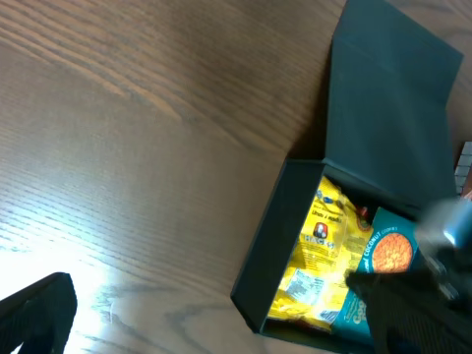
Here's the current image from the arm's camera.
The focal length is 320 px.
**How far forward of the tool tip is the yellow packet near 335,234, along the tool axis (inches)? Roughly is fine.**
~8 in

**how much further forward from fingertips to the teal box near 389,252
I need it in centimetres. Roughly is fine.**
~23 cm

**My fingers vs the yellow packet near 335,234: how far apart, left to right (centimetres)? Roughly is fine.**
13 cm right

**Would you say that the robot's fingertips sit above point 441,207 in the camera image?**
no

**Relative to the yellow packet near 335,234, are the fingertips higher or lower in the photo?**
lower

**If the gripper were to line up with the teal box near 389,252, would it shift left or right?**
right

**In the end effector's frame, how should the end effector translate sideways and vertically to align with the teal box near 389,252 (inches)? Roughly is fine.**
8 in right; 7 in down

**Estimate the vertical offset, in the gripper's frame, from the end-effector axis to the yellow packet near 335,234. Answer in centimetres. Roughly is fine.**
14 cm down

